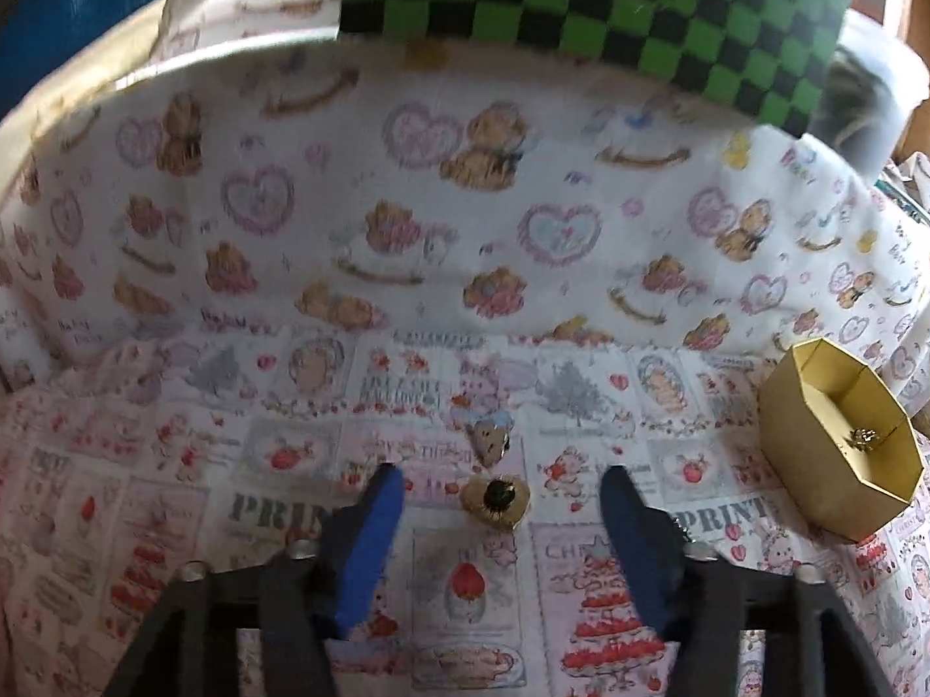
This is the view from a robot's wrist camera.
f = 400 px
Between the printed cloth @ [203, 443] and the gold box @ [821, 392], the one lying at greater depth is the gold box.
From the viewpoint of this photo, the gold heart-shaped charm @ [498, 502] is 14.2 centimeters away.
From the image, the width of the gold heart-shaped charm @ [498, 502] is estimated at 2.5 centimeters.
